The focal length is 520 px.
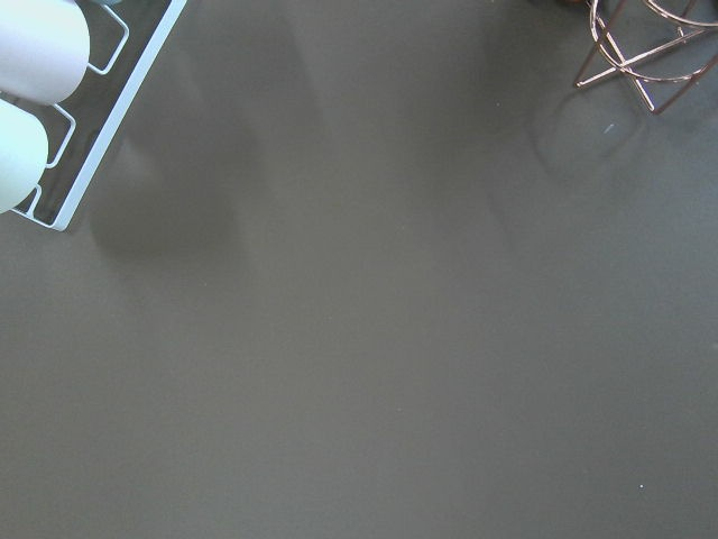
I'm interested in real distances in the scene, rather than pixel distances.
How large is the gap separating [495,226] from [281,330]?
0.572 ft

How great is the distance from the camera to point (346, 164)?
1.302 feet

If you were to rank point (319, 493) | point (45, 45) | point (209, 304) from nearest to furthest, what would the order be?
point (45, 45) → point (319, 493) → point (209, 304)

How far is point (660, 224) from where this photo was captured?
0.368 m

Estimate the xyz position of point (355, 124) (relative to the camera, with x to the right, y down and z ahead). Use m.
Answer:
(-0.003, -0.114, 0.400)

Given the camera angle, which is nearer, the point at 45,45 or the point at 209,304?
the point at 45,45

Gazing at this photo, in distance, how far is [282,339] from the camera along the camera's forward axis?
384mm

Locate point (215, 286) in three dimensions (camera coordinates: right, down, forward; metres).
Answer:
(-0.108, 0.011, 0.394)

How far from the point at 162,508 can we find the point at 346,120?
316 millimetres

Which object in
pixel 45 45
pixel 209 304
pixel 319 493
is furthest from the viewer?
pixel 209 304

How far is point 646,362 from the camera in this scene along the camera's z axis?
357mm

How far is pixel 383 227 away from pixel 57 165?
266 mm

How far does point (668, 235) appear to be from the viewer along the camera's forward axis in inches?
14.43

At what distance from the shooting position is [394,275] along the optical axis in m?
0.382

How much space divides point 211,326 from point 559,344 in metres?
0.251

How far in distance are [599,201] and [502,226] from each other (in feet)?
0.234

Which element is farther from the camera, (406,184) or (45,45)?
(406,184)

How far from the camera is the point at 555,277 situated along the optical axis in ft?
1.215

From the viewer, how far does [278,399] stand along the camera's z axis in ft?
1.240

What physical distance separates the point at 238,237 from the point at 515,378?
8.95 inches

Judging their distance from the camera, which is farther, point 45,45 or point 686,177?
point 686,177

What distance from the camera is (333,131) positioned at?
1.317 feet

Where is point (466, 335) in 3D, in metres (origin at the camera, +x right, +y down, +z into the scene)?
(0.076, 0.045, 0.371)
